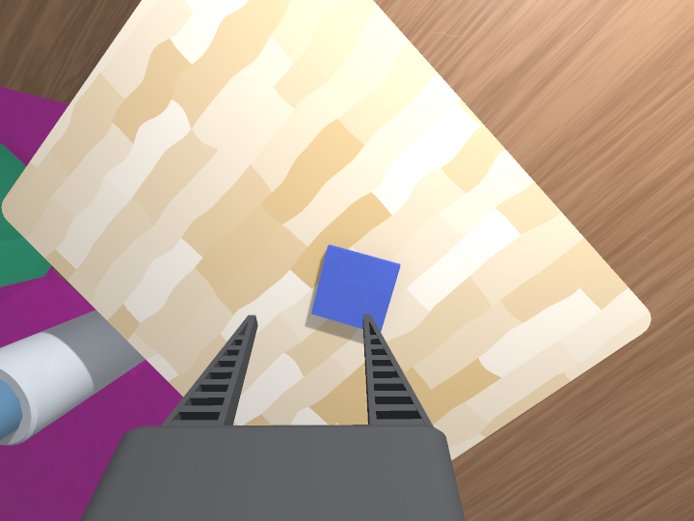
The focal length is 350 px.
the tile at (355, 287) depth from viewpoint (centimetres): 26
the surface at (201, 266) vs the surface at (544, 242) closest: surface at (544, 242)
viewer distance to the surface at (692, 63) (centimetres): 21
the surface at (672, 134) z-depth (centimetres): 22
Distance (the tile at (355, 287), the surface at (672, 134)) (centimetres): 23
camera depth of the surface at (307, 342) (centimetres): 28
camera-to-surface at (658, 74) distance (centimetres): 22
the surface at (237, 61) depth value (centimetres): 25
